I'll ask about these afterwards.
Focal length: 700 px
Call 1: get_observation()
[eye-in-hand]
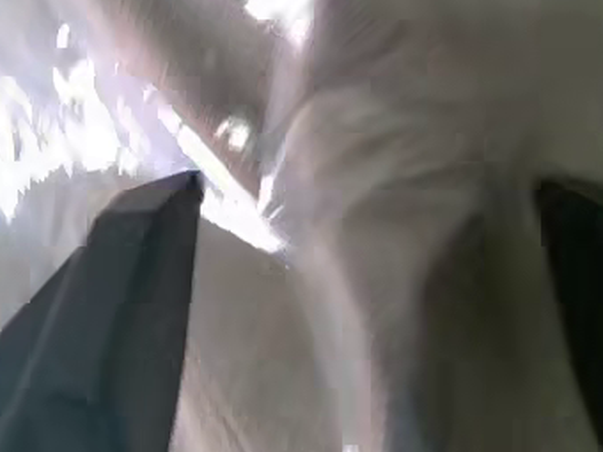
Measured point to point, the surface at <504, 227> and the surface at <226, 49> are 5.9cm apart.
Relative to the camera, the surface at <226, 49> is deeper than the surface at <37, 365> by 6.0cm.
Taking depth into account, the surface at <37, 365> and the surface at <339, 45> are 6.6cm apart.
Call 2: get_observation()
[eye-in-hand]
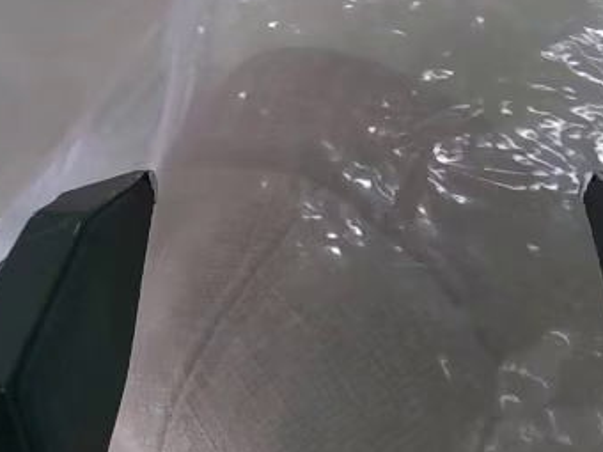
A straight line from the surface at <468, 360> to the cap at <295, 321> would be 2.6cm long.
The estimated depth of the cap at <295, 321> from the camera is 10.6cm.
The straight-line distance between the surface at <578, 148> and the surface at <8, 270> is 8.5cm.
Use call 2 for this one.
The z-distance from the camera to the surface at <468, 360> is 10.1cm.
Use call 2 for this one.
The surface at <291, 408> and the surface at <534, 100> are 6.3cm apart.
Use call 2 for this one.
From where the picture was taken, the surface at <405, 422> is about 10.0cm away.
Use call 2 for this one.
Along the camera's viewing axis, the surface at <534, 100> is 11.4cm out.
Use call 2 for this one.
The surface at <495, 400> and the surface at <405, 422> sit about 1.3cm from each other.
